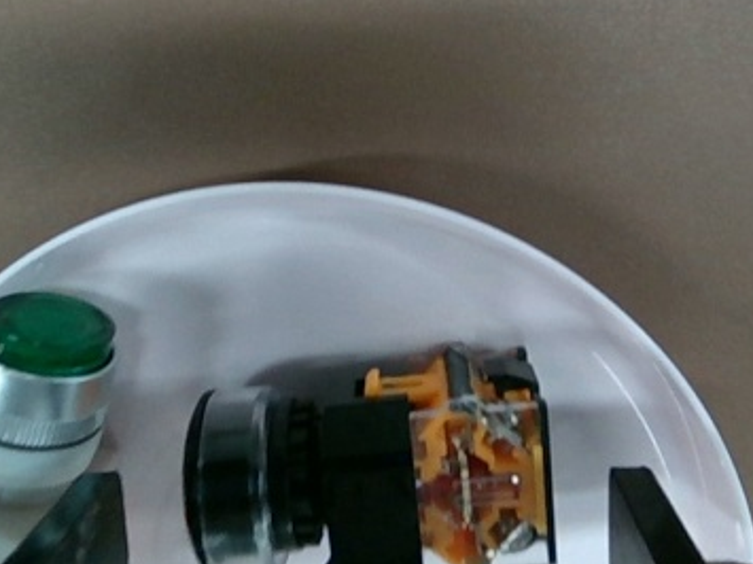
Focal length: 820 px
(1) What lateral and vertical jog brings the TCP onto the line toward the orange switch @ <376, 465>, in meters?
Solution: 0.003 right, then 0.010 up
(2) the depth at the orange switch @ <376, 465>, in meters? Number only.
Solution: 0.151
